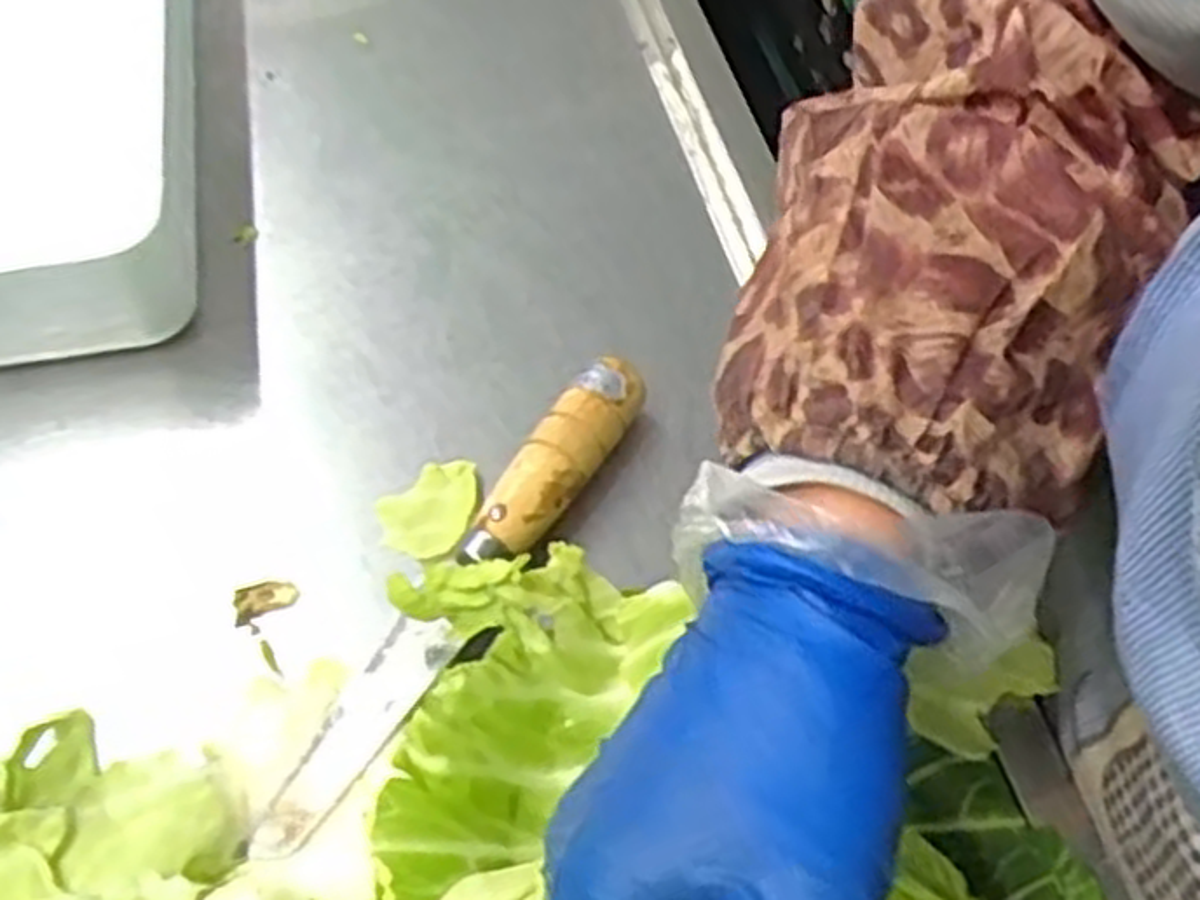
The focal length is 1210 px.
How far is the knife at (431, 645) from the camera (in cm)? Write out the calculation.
Edge pixels: (632, 364), (249, 859)
Physical size across the line of sight ≈ 20.6 cm
Size in pixels = √((632 - 249)² + (859 - 364)²) = 626 px
Distance = focal length × physical size / size in pixels = 1210 × 20.6 / 626 = 39.8 cm
